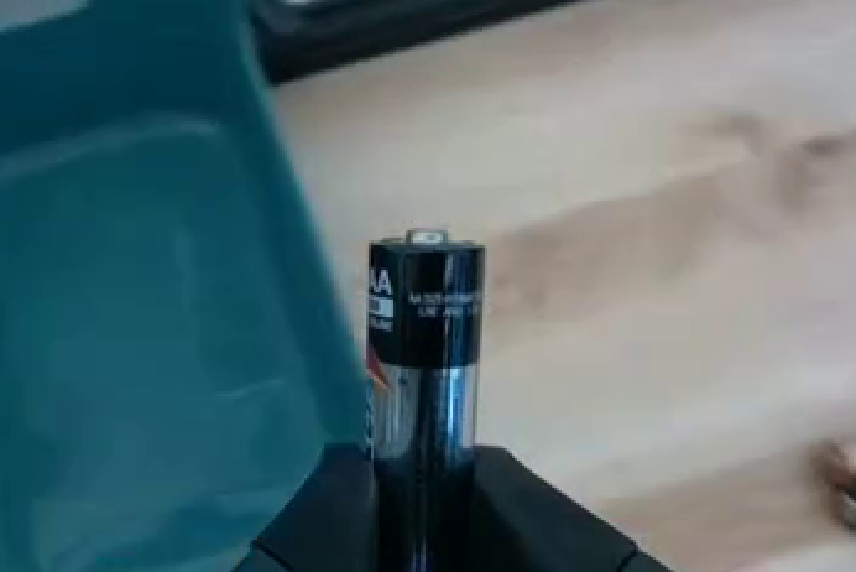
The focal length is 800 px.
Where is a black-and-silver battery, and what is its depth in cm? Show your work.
Pixel: (424, 266)
Opposite edges: (370, 428), (473, 432)
Size in the image = sqrt((473 - 370)**2 + (432 - 428)**2) = 103 px
Actual size ~ 1.2 cm
Distance = focal length * actual size / size in the image = 800 * 1.2 / 103 = 9.3 cm
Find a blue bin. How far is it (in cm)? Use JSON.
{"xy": [45, 390], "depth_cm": 25.8}
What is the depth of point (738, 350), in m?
0.253
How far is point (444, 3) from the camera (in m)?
0.312
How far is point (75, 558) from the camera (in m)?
0.236
